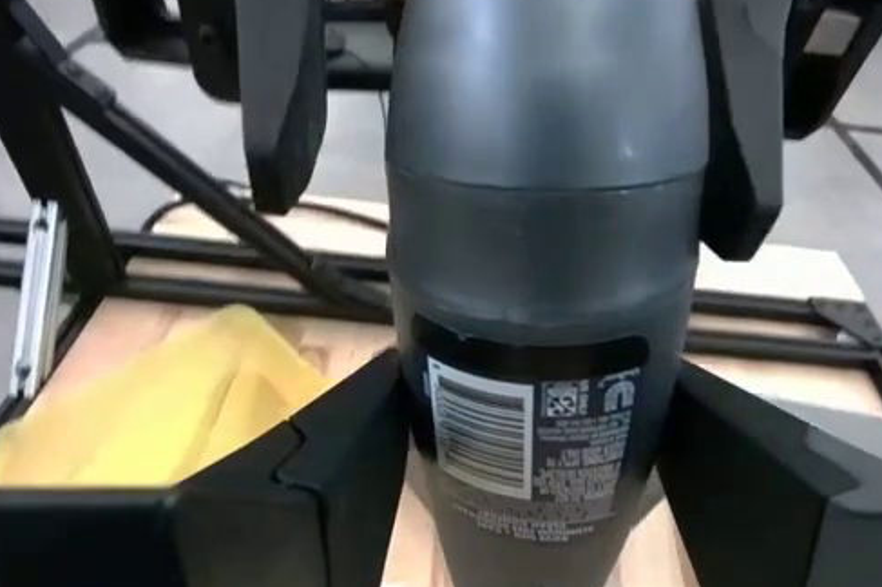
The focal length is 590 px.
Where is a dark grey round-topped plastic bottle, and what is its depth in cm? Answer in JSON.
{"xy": [547, 151], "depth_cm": 6.4}
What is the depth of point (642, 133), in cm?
6.5
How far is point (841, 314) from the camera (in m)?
0.584
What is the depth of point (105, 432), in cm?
40.7
